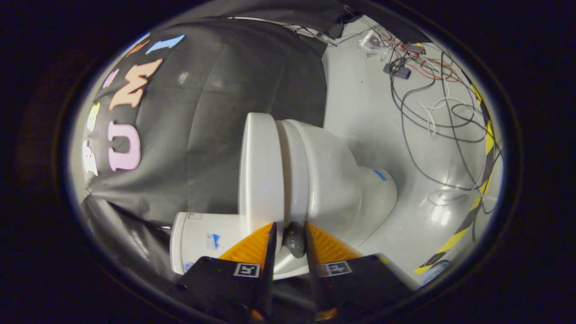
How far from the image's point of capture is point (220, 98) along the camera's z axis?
0.52 m

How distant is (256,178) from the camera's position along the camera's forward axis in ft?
0.43

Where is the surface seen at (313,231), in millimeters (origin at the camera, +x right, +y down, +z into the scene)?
(20, 65, 119)

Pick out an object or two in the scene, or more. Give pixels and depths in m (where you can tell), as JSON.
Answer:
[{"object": "pale glossy floor", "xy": [360, 112], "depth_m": 0.490}, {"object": "small dark oval bumper", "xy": [295, 241]}, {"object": "seat", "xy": [293, 176], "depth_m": 0.147}, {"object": "tank", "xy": [202, 241], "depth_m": 0.360}]

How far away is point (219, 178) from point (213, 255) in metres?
0.42

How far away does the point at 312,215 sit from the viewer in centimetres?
14.2

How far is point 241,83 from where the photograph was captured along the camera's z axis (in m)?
0.53

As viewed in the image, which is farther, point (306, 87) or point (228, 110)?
point (306, 87)

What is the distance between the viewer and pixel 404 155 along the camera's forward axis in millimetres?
328

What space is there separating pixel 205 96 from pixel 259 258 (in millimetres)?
691

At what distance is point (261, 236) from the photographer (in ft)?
0.36

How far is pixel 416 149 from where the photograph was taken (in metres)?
0.29

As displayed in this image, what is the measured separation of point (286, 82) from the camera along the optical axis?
0.60m

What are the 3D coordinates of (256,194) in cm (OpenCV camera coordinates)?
(-3.2, 2.8, 12.9)

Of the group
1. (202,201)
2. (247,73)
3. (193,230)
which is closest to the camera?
(193,230)

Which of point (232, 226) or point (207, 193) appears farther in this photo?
point (207, 193)

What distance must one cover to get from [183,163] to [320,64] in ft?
3.14

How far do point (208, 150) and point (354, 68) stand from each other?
31.74 inches
